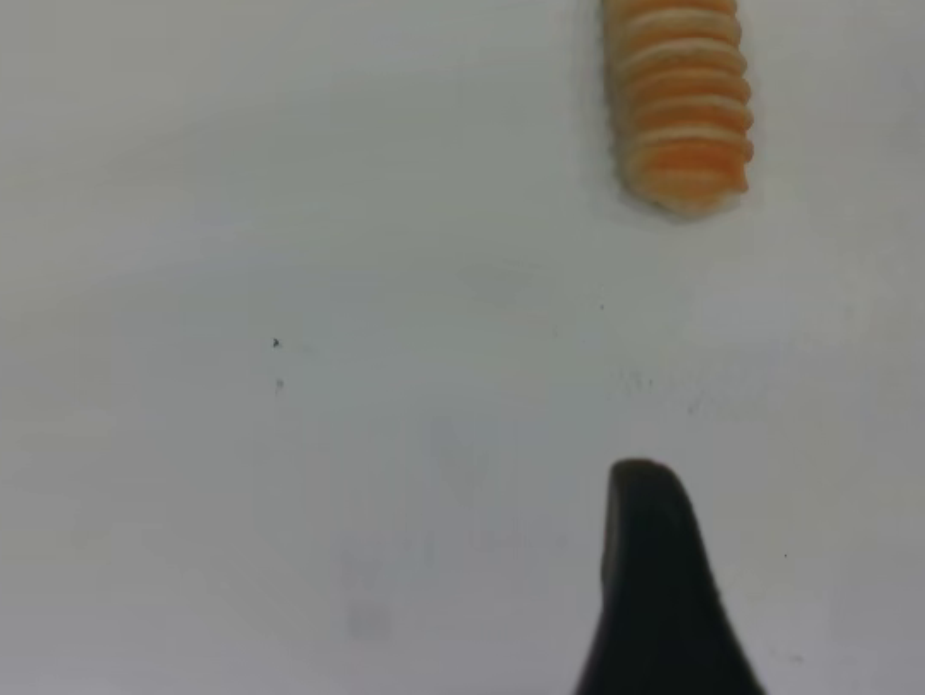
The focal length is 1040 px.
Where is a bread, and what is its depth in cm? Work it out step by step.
Position in the image: (676, 86)
Edges: (607, 84), (745, 65)
Apparent size = √((745 - 607)² + (84 - 65)²) = 139 px
Actual size ≈ 6.6 cm
Depth = focal length · actual size / apparent size = 1040 · 6.6 / 139 = 49.4 cm
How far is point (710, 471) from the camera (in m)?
0.456
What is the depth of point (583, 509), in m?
0.454
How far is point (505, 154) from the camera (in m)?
0.525
